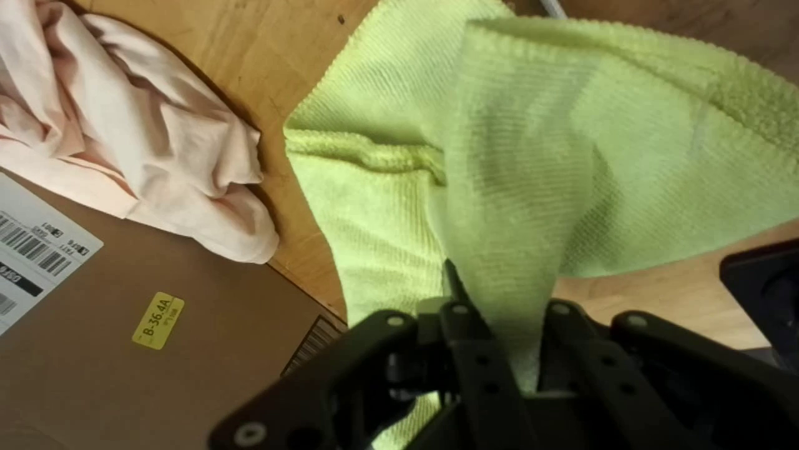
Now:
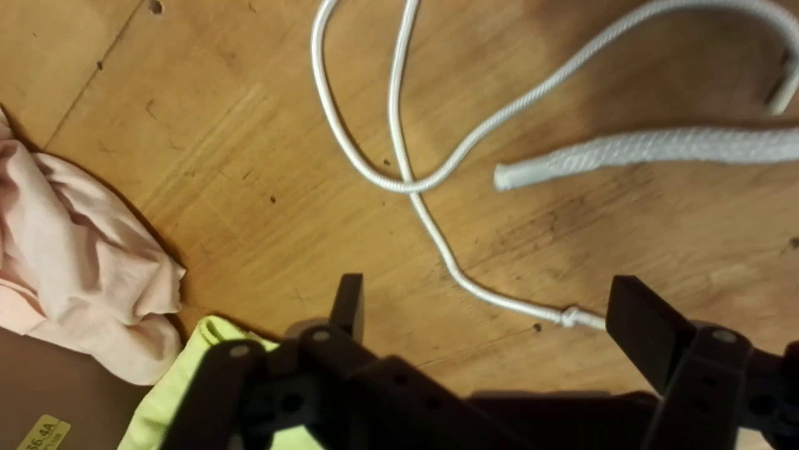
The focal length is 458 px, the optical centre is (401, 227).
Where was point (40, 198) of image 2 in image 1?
[94, 61]
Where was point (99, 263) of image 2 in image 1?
[167, 128]
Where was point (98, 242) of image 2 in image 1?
[162, 105]
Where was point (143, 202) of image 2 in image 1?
[200, 56]
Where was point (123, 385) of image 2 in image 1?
[224, 263]
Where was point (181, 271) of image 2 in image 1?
[255, 135]
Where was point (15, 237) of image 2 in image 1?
[84, 112]
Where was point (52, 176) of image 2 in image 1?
[103, 38]
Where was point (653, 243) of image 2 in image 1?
out of view
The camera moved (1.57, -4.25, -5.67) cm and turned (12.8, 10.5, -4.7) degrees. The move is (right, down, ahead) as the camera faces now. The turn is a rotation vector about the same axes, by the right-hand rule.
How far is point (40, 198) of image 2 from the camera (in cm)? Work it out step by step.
Same point in image 1: (94, 61)
Lens distortion: small
Corrected for the turn = (94, 61) rotated by (-12.8, -10.5, 4.7) degrees = (-7, 124)
Disparity in y = 124 - 198 = -74 px
Pixels from centre = 124 - 227 = -103 px
Depth = (focal length · move down - pixels from centre · move ahead) / disparity = (458 · (-4.25) - (-103) · (-5.67)) / (-74) = (-1946.5 - 584.01) / (-74) = -2530.51 / (-74) = 34.2 cm
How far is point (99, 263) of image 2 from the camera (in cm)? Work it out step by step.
Same point in image 1: (167, 128)
Lens distortion: small
Corrected for the turn = (167, 128) rotated by (-12.8, -10.5, 4.7) degrees = (64, 203)
Disparity in y = 203 - 263 = -60 px
Pixels from centre = 203 - 227 = -24 px
Depth = (focal length · move down - pixels from centre · move ahead) / disparity = (458 · (-4.25) - (-24) · (-5.67)) / (-60) = (-1946.5 - 136.08) / (-60) = -2082.58 / (-60) = 34.7 cm
